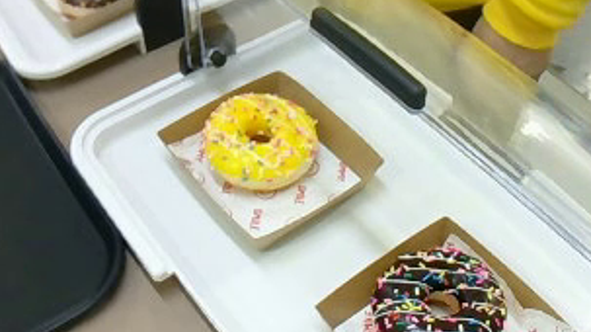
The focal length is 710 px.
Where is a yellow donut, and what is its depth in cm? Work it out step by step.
Location: (258, 135)
Edge pixels: (203, 142), (316, 142)
Apparent span = 316 − 203 = 113 px
Actual span ≈ 9.3 cm
Depth = focal length × actual span ÷ apparent span = 710 × 9.3 ÷ 113 = 58.4 cm
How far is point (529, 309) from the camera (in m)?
0.488
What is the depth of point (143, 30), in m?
0.698
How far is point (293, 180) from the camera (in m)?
0.574
